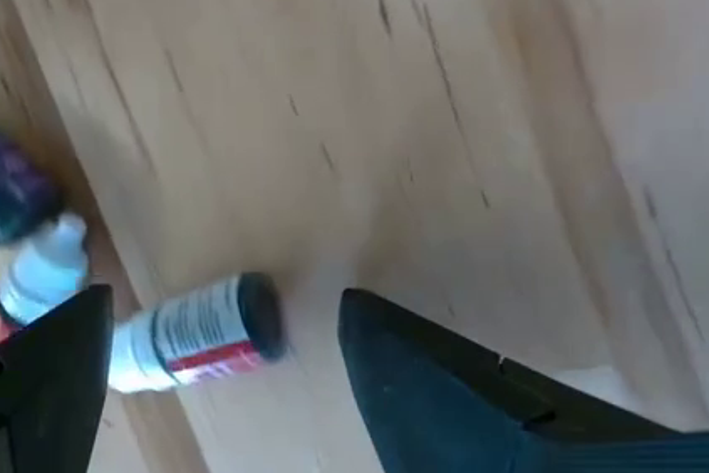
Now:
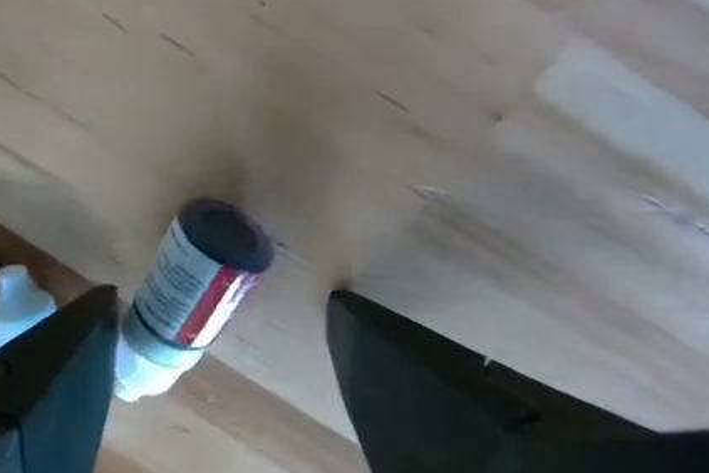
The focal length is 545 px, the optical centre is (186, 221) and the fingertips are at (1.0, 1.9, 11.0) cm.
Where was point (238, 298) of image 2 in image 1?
[236, 368]
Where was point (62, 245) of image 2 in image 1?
[123, 228]
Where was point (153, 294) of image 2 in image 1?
[178, 318]
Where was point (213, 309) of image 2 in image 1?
[213, 362]
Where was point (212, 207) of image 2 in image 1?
[264, 287]
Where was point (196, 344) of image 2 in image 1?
[178, 375]
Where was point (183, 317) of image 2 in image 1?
[188, 351]
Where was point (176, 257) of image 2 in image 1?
[219, 305]
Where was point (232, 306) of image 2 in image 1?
[228, 370]
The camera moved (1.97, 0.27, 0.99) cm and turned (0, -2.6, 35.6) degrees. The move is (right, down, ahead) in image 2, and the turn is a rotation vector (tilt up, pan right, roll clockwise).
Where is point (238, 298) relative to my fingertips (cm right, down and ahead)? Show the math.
Match in image 1: (236, 368)
Lens distortion: small
Without the rotation = (236, 368) rotated by (0, 2.6, -35.6) degrees = (337, 305)
Parallax in x = 337 - 238 = 99 px
Pixels from centre = 337 - 186 = 151 px
Depth = (focal length * move right - pixels from centre * move ahead) / parallax = (545 * 1.97 - 151 * 0.99) / 99 = (1073.65 - 149.49) / 99 = 924.16 / 99 = 9.3 cm
Right of the camera = (x - centre x) * depth / focal length = (238 - 186) * 9.3 / 545 = 0.9 cm
Down from the camera = (y - centre y) * depth / focal length = (298 - 221) * 9.3 / 545 = 1.3 cm
Offset = (right, down, depth) - fingertips = (0.9, 1.3, 9.3) - (1.0, 1.9, 11.0) = (-0.1, -0.6, -1.7) cm
Between the fingers? maybe
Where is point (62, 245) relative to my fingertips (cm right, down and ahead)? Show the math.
Match in image 1: (123, 228)
Lens distortion: small
Without the rotation = (123, 228) rotated by (0, 2.6, -35.6) degrees = (162, 256)
Parallax in x = 162 - 62 = 100 px
Pixels from centre = 162 - 186 = -24 px
Depth = (focal length * move right - pixels from centre * move ahead) / parallax = (545 * 1.97 - (-24) * 0.99) / 100 = (1073.65 - (-23.76)) / 100 = 1097.41 / 100 = 11.0 cm
Right of the camera = (x - centre x) * depth / focal length = (62 - 186) * 11.0 / 545 = -2.5 cm
Down from the camera = (y - centre y) * depth / focal length = (245 - 221) * 11.0 / 545 = 0.5 cm
Offset = (right, down, depth) - fingertips = (-2.5, 0.5, 11.0) - (1.0, 1.9, 11.0) = (-3.5, -1.4, 0.0) cm
Between the fingers? maybe
